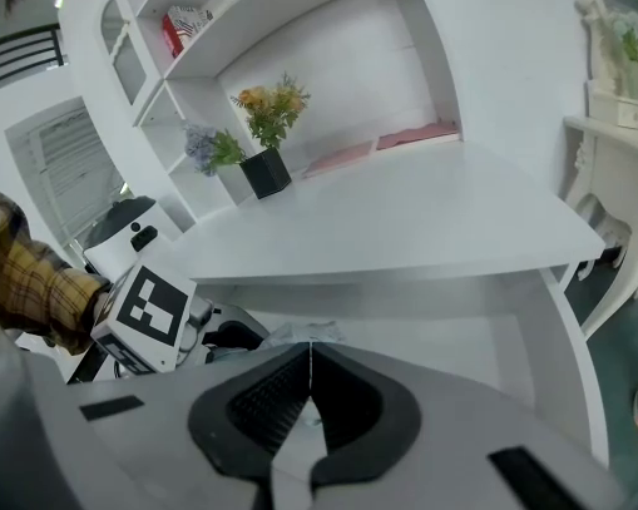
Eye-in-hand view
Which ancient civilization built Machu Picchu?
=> The Inca
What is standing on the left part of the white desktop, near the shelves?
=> Flowers in a black vase
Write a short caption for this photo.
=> A gripper reaches toward an open white drawer beneath a desk decorated with flowers.
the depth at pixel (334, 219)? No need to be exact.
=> 25 cm
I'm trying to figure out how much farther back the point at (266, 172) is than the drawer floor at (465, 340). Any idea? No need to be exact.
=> 29 cm
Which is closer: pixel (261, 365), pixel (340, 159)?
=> pixel (261, 365)
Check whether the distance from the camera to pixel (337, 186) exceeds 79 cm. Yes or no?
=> no
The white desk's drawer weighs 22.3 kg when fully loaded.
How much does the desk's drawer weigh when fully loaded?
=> 22.3 kg
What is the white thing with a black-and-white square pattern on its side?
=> It is a box-like block with a printed marker, attached to another device.
